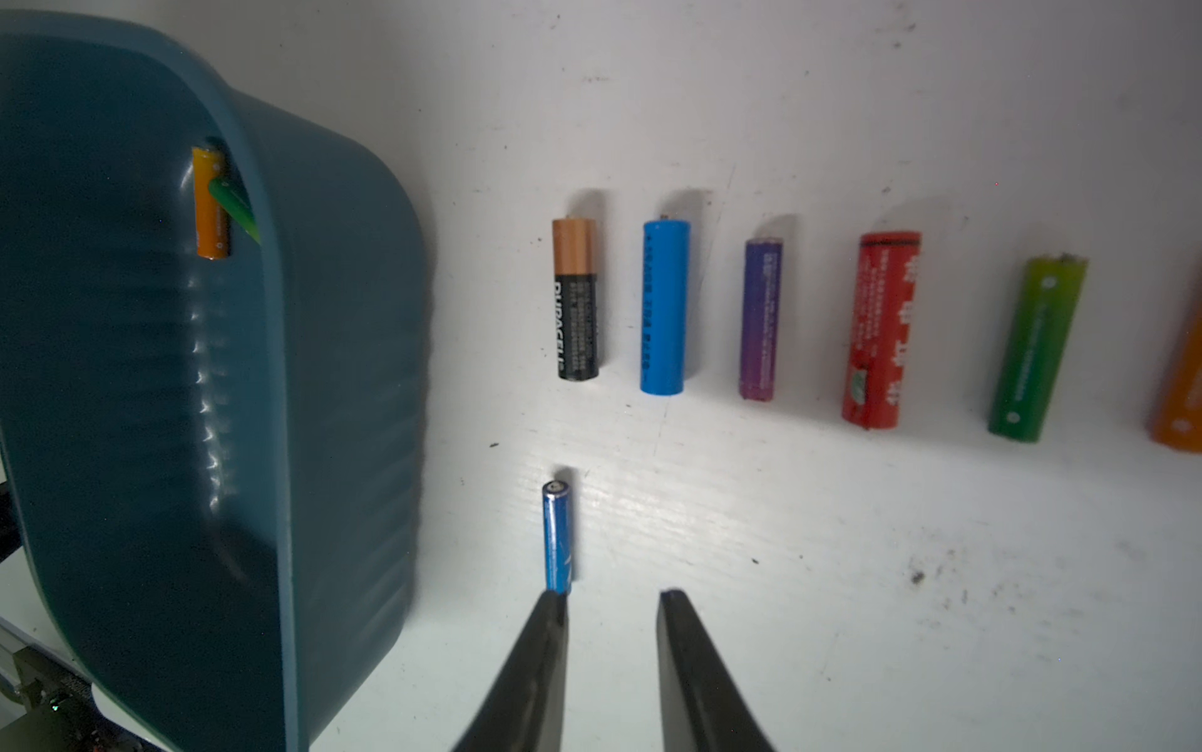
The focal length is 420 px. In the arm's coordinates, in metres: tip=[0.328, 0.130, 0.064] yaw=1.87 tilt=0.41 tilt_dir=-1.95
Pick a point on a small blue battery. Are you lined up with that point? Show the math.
Small blue battery: at (559, 537)
Where the gripper would land: (656, 492)
Error right in the picture ~ -0.036 m
Error up in the picture ~ -0.020 m
Picture right, in the arm's axes = (cos(yaw), sin(yaw)) = (cos(1.87), sin(1.87)) = (-0.295, 0.956)
Picture up, in the arm's axes = (-sin(yaw), cos(yaw)) = (-0.956, -0.295)
Move = error right * picture right + error up * picture up = -0.036 * (-0.295, 0.956) + (-0.020) * (-0.956, -0.295) = (0.030, -0.029) m
Goal = tip + move = (0.328, 0.130) + (0.030, -0.029) = (0.358, 0.101) m
Distance to move = sqrt(0.030**2 + (-0.029)**2) = 0.042 m
Lined up (within 0.02 m)? 0.042 >= 0.02, so no
